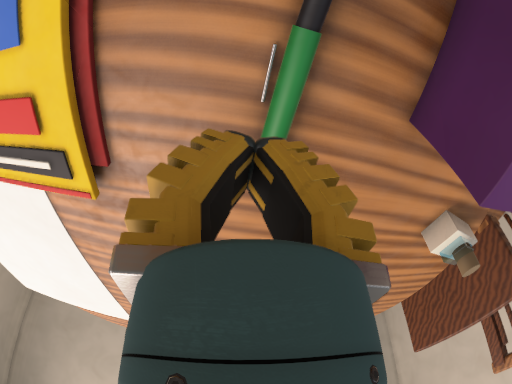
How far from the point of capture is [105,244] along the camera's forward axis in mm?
407

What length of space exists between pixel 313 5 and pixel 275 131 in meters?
0.121

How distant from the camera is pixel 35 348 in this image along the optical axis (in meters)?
1.661

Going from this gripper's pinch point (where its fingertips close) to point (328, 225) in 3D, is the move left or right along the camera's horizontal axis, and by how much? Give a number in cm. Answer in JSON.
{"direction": "right", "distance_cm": 2.6}

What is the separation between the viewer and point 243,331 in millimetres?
34

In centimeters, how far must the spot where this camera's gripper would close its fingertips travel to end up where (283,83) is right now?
11.7

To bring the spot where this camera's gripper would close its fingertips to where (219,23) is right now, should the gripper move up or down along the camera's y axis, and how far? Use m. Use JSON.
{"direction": "up", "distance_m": 0.137}

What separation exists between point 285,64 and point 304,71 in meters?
0.017

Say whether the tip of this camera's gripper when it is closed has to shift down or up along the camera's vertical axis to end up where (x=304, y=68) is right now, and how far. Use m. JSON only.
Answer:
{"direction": "up", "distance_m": 0.094}

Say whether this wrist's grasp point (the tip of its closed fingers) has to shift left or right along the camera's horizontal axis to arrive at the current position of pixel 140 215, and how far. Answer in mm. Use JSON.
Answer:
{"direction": "left", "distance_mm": 31}

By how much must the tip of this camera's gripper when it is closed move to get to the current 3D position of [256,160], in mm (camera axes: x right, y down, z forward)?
(3, -5, -7)

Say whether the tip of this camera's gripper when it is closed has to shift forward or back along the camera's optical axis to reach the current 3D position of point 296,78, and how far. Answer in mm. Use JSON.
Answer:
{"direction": "forward", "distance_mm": 72}

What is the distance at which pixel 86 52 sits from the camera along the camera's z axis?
16.9 centimetres

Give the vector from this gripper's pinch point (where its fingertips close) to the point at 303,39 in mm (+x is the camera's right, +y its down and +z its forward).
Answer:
(41, -112, 48)

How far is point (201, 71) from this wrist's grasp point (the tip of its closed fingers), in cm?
14.5

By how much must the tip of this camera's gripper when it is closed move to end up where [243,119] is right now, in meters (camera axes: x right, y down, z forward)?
(-0.010, -0.065, 0.126)

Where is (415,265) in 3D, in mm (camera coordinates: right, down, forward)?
(396, 182, 495)

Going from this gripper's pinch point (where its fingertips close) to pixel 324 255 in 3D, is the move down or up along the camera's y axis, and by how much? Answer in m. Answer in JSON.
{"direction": "down", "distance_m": 0.023}

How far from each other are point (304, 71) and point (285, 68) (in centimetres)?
1.6

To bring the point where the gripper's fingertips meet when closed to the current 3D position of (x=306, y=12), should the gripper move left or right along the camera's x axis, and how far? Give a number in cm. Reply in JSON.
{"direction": "right", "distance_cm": 4.2}
